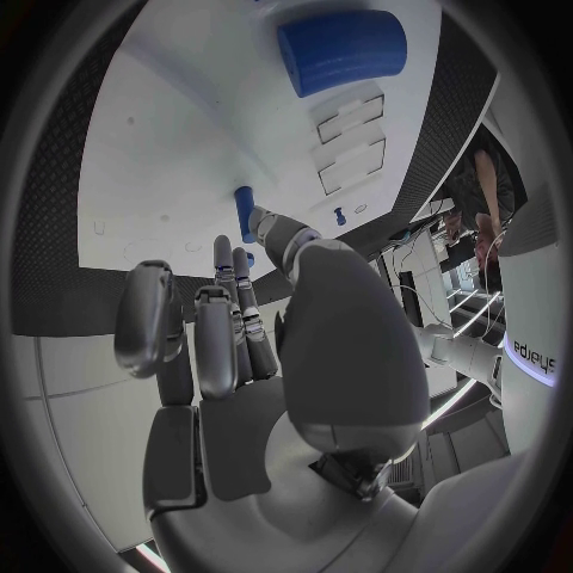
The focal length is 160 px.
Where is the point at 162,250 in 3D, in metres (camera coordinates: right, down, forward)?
(-0.160, -0.037, 0.177)

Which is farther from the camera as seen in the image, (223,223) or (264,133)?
(223,223)

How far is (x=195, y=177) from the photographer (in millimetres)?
110

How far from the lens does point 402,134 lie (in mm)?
114

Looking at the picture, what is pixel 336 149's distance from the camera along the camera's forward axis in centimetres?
11.5

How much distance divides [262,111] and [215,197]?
0.263 feet

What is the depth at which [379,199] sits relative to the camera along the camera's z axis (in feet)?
0.781

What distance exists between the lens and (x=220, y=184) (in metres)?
0.127

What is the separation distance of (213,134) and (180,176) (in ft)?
0.132

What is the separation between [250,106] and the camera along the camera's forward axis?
0.078 metres

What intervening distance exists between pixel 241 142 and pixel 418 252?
1.510 meters

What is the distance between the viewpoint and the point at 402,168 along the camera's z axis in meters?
0.170

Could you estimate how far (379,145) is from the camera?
0.355 ft

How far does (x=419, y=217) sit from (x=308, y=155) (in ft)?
1.959

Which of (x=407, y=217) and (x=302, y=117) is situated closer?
(x=302, y=117)

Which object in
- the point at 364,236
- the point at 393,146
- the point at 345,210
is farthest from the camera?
the point at 364,236

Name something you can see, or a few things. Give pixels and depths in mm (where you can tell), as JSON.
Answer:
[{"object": "cylinder", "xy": [343, 50]}, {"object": "small peg", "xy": [244, 205], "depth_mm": 128}]

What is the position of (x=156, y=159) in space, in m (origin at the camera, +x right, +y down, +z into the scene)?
(-0.090, -0.071, 0.079)
